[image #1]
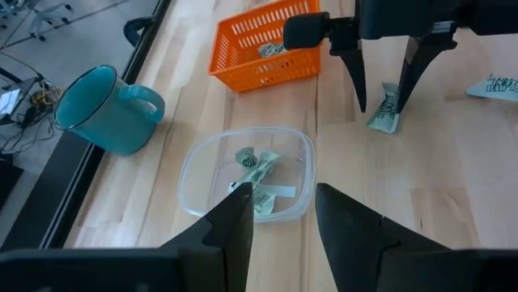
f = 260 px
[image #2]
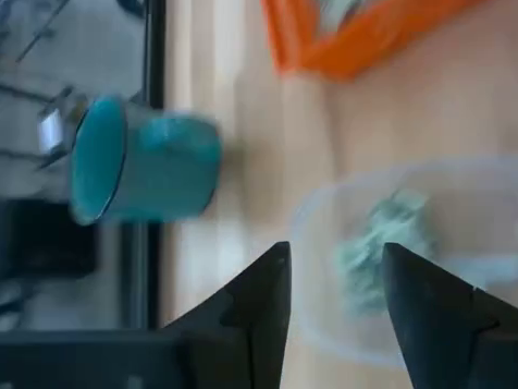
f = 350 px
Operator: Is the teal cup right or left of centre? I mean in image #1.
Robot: left
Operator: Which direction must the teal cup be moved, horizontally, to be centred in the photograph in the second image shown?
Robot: right
